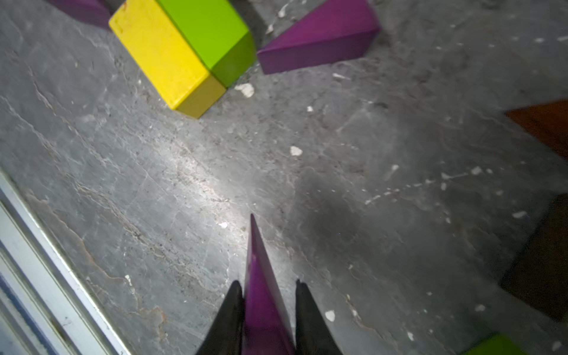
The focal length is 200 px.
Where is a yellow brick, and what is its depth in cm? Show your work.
Position in the image: (190, 89)
Endpoints: (144, 73), (185, 40)
Span in pixels = sqrt((185 - 144)**2 + (73 - 40)**2) = 53 px
Real span ~ 2.9 cm
Distance = focal length * real span / span in pixels = 200 * 2.9 / 53 = 10.9 cm
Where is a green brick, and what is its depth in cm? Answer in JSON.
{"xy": [208, 21], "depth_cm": 10.5}
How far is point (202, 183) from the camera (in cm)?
14.4
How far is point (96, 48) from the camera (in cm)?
14.4
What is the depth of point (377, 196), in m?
0.13
